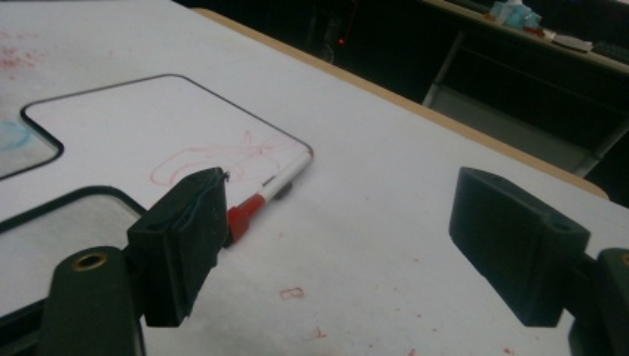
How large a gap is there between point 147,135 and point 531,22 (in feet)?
5.311

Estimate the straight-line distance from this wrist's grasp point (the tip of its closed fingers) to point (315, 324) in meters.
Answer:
0.104

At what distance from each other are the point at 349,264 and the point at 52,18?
1.623ft

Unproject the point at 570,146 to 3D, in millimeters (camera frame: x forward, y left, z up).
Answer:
(1463, -1173, 145)

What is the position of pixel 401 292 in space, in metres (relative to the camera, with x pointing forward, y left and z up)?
(0.214, -0.058, -0.077)

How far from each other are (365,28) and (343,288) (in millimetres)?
1948

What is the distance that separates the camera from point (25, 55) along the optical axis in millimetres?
332

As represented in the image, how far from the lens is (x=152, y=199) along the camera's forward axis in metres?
0.221

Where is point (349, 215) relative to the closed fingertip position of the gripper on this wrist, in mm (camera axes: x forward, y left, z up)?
(149, -20, -24)

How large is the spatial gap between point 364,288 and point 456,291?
0.070 metres

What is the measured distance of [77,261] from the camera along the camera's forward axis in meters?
0.061

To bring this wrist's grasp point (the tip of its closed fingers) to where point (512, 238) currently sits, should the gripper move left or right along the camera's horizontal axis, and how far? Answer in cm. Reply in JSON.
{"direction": "right", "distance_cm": 3.8}

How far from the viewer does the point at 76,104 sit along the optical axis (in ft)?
0.929

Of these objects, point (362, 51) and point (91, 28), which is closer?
point (91, 28)

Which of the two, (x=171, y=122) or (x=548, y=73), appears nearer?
(x=171, y=122)

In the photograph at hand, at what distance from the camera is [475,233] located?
0.087 m

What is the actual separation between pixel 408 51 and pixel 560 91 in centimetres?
71.4

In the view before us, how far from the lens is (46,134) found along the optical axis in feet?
0.803

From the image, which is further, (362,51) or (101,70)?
(362,51)

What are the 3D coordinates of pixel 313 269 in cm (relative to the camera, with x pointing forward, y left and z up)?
(21.1, 0.0, -6.0)

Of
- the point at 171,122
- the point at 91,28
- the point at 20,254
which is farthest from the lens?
the point at 91,28

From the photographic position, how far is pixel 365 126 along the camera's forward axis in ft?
1.289

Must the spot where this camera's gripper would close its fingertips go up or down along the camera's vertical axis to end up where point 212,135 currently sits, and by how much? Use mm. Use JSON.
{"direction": "up", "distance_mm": 45}

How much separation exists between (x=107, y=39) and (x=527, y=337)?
531 mm

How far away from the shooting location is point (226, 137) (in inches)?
11.76

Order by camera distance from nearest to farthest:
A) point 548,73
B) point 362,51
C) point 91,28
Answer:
1. point 91,28
2. point 548,73
3. point 362,51

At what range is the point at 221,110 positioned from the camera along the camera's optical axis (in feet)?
1.099
